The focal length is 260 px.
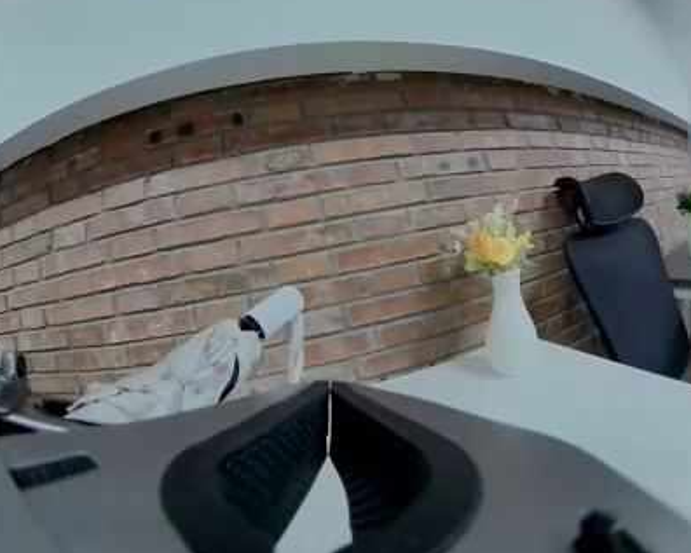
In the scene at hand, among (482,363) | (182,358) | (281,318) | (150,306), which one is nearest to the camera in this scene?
(182,358)

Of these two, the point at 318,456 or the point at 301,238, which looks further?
the point at 301,238

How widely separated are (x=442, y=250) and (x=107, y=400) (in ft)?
1.992

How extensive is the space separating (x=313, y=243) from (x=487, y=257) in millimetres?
325

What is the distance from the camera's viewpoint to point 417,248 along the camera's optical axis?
57.0 cm

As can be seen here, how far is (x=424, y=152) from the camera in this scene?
1.851 feet

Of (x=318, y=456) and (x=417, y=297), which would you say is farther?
(x=417, y=297)

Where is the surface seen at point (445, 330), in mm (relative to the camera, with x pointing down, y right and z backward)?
(126, 231, -593)

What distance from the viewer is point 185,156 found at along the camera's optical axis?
47.2cm

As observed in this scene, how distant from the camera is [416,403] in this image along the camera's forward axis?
0.092 metres

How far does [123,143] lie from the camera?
0.441 metres

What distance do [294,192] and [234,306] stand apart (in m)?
0.262

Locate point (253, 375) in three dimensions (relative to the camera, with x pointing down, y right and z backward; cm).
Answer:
(21.1, -18.9, -52.2)

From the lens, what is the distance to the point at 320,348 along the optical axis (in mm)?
544

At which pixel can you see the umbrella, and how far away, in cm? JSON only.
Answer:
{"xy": [187, 365], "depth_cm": 18.2}

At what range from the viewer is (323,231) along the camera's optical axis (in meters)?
0.532

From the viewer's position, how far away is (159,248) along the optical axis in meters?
0.475

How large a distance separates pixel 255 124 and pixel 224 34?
0.194m

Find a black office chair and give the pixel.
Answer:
(625, 269)
